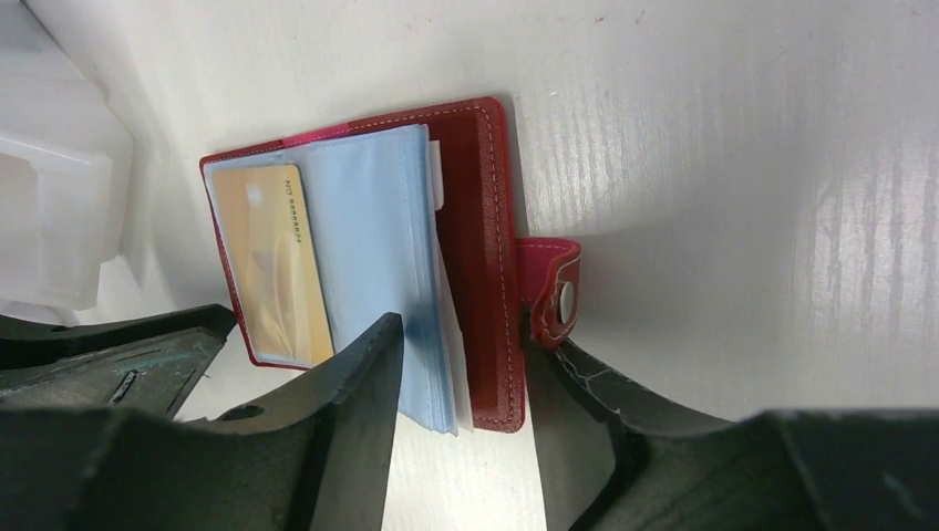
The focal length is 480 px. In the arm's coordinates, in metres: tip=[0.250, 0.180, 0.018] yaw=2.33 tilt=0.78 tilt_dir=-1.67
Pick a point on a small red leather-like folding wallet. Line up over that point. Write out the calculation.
Small red leather-like folding wallet: at (513, 273)
Where the gripper would land: (464, 319)
Offset right in the image ~ 0.015 m
Offset up in the image ~ 0.017 m
Image right, in the arm's axes = (cos(yaw), sin(yaw)) = (cos(2.33), sin(2.33)) = (-0.688, 0.725)
Image up, in the arm's axes = (-sin(yaw), cos(yaw)) = (-0.725, -0.688)
Move = offset right * image right + offset up * image up = 0.015 * (-0.688, 0.725) + 0.017 * (-0.725, -0.688) = (-0.023, -0.001) m
Goal = tip + move = (0.250, 0.180) + (-0.023, -0.001) = (0.227, 0.179) m
Length of the move = sqrt((-0.023)**2 + (-0.001)**2) = 0.023 m
Lined up already (within 0.02 m)? 0.023 >= 0.02, so no
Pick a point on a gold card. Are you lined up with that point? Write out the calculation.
Gold card: at (259, 193)
Where the gripper would land: (464, 319)
Offset right in the image ~ -0.096 m
Offset up in the image ~ 0.031 m
Image right, in the arm's axes = (cos(yaw), sin(yaw)) = (cos(2.33), sin(2.33)) = (-0.688, 0.725)
Image up, in the arm's axes = (-sin(yaw), cos(yaw)) = (-0.725, -0.688)
Move = offset right * image right + offset up * image up = -0.096 * (-0.688, 0.725) + 0.031 * (-0.725, -0.688) = (0.044, -0.091) m
Goal = tip + move = (0.250, 0.180) + (0.044, -0.091) = (0.294, 0.089) m
Length of the move = sqrt(0.044**2 + (-0.091)**2) = 0.101 m
Lined up (within 0.02 m)? 0.101 >= 0.02, so no
